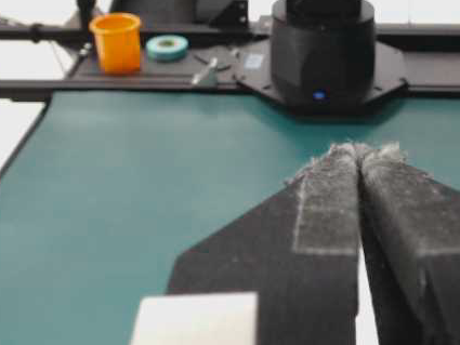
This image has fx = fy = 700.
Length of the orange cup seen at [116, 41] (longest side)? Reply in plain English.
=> The actual length of the orange cup seen at [116, 41] is close to 8.3 cm.
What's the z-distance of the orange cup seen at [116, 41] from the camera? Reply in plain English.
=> The photo places the orange cup seen at [116, 41] at a depth of 86.8 cm.
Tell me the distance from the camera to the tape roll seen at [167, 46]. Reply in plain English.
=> The tape roll seen at [167, 46] sits 94.1 cm from the camera.
